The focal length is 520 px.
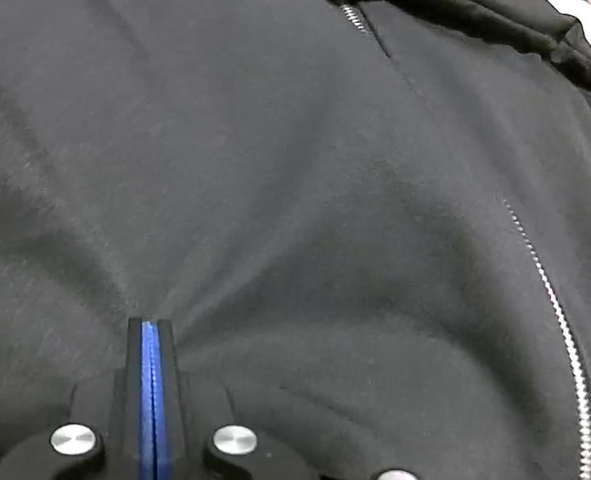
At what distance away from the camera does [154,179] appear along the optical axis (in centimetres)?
13.8

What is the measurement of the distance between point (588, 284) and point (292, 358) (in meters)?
0.17

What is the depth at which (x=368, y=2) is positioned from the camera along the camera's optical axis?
0.875 feet

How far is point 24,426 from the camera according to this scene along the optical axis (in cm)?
9.8

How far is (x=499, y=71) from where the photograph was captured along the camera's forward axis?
292mm

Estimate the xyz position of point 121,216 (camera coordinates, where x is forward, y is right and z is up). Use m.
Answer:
(0.130, -0.045, 0.006)

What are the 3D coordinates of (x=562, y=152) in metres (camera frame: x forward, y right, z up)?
(0.273, 0.159, 0.047)

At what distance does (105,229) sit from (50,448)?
0.07m

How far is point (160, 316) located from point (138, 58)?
0.08 metres

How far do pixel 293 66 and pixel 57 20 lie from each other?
8.0cm

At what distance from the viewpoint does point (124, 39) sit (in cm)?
15.0

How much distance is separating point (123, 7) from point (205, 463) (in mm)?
144

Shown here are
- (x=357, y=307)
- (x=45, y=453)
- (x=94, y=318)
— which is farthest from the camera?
(x=357, y=307)

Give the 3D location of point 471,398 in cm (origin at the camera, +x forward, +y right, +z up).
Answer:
(15.3, 5.8, -4.8)

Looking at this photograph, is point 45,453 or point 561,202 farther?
point 561,202

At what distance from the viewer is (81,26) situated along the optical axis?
0.14m

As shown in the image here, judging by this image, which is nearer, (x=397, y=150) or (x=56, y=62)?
(x=56, y=62)

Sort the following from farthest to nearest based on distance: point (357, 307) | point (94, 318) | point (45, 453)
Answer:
point (357, 307), point (94, 318), point (45, 453)

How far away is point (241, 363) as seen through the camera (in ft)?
0.43

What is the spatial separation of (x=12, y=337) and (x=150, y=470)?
1.96 inches

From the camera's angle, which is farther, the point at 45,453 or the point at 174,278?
the point at 174,278

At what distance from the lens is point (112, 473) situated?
0.07m

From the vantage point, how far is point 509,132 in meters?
0.26
